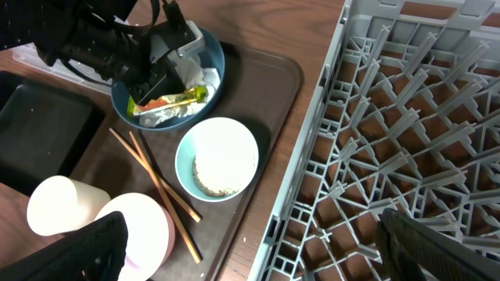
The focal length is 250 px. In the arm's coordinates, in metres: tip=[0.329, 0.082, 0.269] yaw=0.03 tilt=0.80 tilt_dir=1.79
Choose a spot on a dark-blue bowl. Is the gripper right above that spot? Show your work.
Dark-blue bowl: pixel (212, 55)
Spot straight below the gripper: (286, 233)
Offset right in the picture ≈ -0.110 m
Offset up in the picture ≈ 0.286 m
Picture right, in the arm's axes = (cos(yaw), sin(yaw)) = (cos(0.03), sin(0.03)) = (1.000, 0.030)
Picture up, in the arm's axes = (-sin(yaw), cos(yaw)) = (-0.030, 1.000)
Move = offset right · picture right + offset up · picture up = -0.110 · (1.000, 0.030) + 0.286 · (-0.030, 1.000) = (-0.119, 0.283) m
New position = tip + move = (0.329, 0.082) + (-0.119, 0.283) = (0.210, 0.365) m
Length of the move = √((-0.119)² + 0.283²) = 0.307 m
Lined up (within 0.02 m)? 0.307 ≥ 0.02, so no
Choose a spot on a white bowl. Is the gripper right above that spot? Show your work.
White bowl: pixel (219, 140)
Spot straight below the gripper: (286, 233)
Offset right in the picture ≈ -0.095 m
Offset up in the picture ≈ 0.135 m
Picture right, in the arm's axes = (cos(yaw), sin(yaw)) = (cos(0.03), sin(0.03)) = (1.000, 0.030)
Picture up, in the arm's axes = (-sin(yaw), cos(yaw)) = (-0.030, 1.000)
Move = offset right · picture right + offset up · picture up = -0.095 · (1.000, 0.030) + 0.135 · (-0.030, 1.000) = (-0.099, 0.132) m
New position = tip + move = (0.329, 0.082) + (-0.099, 0.132) = (0.230, 0.214) m
Length of the move = √((-0.099)² + 0.132²) = 0.165 m
Lined up (within 0.02 m)? 0.165 ≥ 0.02, so no
